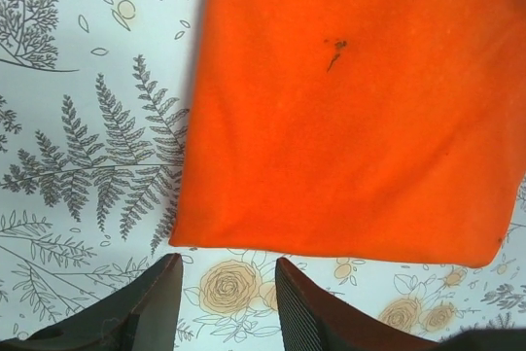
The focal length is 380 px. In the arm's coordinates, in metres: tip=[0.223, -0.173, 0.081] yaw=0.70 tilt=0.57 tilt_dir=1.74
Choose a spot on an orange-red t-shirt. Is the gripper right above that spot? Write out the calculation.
Orange-red t-shirt: at (368, 116)
Where the gripper would land: (194, 216)
Error right in the picture ≈ 0.095 m
Error up in the picture ≈ 0.047 m
Picture right, in the arm's axes = (cos(yaw), sin(yaw)) = (cos(0.70), sin(0.70)) = (0.765, 0.644)
Picture up, in the arm's axes = (-sin(yaw), cos(yaw)) = (-0.644, 0.765)
Move = error right · picture right + error up · picture up = 0.095 · (0.765, 0.644) + 0.047 · (-0.644, 0.765) = (0.042, 0.097) m
Goal = tip + move = (0.223, -0.173) + (0.042, 0.097) = (0.265, -0.076) m
Length of the move = √(0.042² + 0.097²) = 0.106 m
Lined up (within 0.02 m)? 0.106 ≥ 0.02, so no
